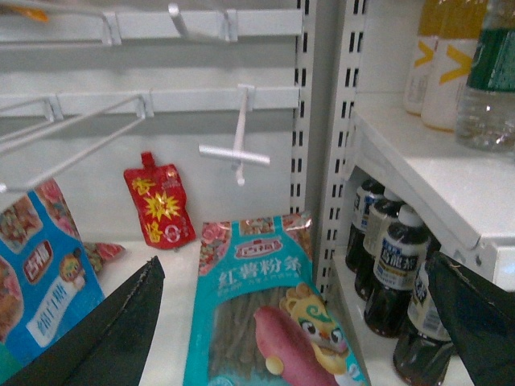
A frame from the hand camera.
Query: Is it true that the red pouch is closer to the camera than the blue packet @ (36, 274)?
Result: no
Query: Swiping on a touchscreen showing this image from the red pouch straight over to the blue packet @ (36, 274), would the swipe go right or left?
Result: left
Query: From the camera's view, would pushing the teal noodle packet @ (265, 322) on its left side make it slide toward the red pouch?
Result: no
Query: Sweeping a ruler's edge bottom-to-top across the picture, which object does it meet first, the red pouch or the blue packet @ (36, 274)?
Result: the blue packet
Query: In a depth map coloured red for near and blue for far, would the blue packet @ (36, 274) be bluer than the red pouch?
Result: no
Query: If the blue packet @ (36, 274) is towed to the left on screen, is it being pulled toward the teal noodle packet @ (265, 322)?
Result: no
